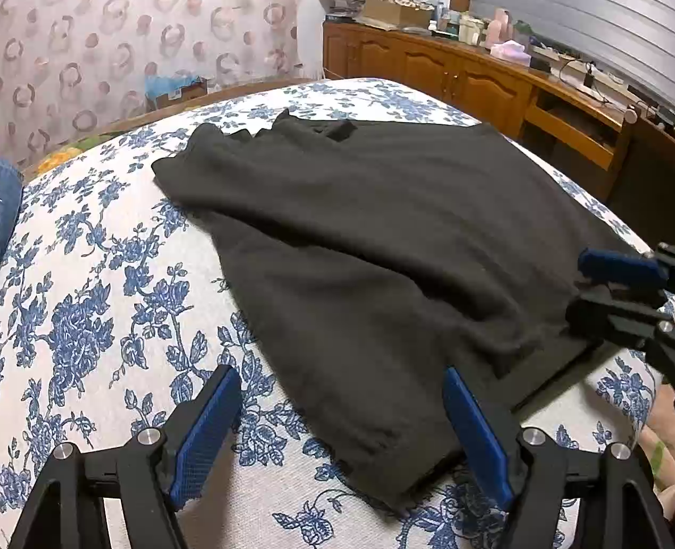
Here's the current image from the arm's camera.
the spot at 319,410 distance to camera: 4.5 inches
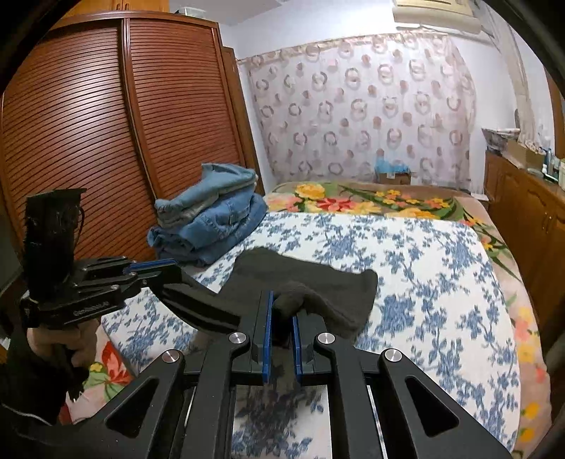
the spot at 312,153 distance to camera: 82.0 inches
